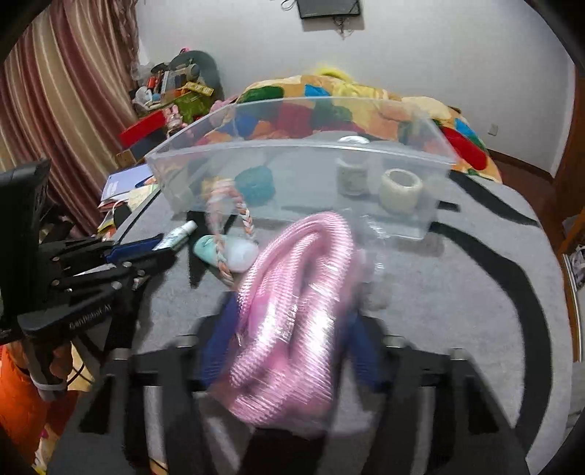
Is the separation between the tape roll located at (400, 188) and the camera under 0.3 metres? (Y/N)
Y.
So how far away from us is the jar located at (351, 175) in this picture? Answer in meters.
Estimated at 0.135 metres.
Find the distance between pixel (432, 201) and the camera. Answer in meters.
I'd estimate 0.127 metres.
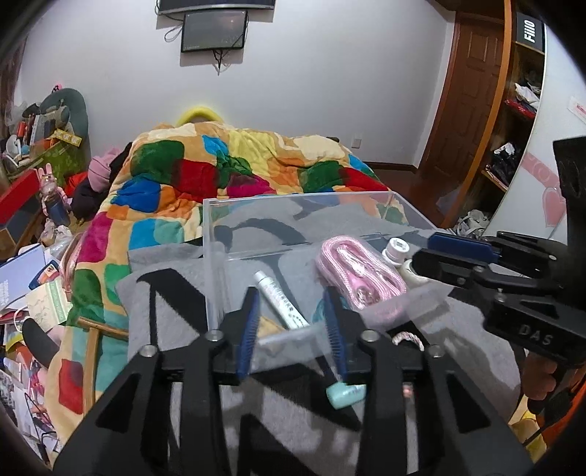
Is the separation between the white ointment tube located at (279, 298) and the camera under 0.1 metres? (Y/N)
N.
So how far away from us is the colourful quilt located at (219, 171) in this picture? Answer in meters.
Estimated at 0.621 metres.
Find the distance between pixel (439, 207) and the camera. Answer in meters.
I'd estimate 1.628 metres.
